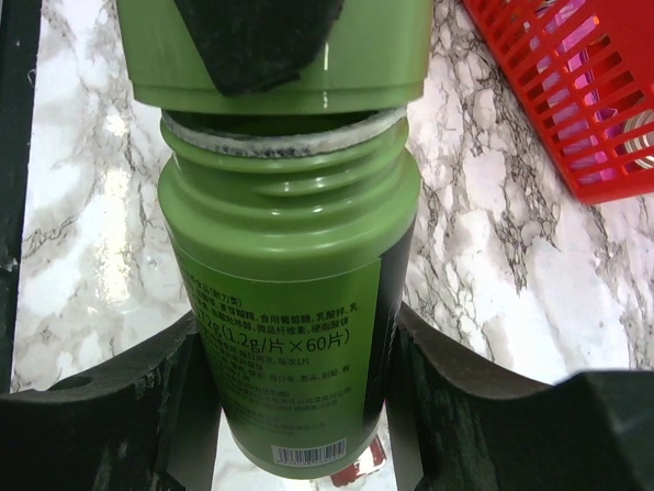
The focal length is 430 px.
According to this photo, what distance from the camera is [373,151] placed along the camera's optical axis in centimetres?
6.6

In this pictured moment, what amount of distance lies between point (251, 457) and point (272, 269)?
0.249 feet

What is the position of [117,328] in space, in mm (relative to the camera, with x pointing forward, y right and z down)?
(294, -144, 57)

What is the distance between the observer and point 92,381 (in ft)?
0.249

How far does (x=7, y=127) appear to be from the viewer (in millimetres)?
308

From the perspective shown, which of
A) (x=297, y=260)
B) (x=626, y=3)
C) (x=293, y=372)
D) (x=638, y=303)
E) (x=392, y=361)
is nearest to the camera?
(x=297, y=260)

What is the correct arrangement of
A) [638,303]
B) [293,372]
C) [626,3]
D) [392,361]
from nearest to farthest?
[293,372], [392,361], [626,3], [638,303]

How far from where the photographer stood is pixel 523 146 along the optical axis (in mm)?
388

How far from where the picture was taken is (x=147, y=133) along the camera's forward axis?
12.71 inches

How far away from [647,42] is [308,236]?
30.5 cm

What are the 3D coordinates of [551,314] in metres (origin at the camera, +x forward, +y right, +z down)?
(0.362, 0.189, 0.058)

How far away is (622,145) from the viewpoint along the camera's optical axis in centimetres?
31.8

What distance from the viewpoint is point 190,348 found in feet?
0.325

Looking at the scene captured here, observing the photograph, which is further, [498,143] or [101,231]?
[498,143]

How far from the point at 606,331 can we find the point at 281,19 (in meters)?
0.418

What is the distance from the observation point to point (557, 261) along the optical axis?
373mm

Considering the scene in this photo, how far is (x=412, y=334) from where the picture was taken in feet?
0.334

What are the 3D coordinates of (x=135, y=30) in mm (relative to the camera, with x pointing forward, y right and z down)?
(56, -25, -29)

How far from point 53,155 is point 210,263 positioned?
304mm

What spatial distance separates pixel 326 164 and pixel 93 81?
0.335 meters

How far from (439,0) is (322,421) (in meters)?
0.416

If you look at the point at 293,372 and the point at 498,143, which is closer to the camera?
the point at 293,372

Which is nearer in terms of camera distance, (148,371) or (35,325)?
(148,371)
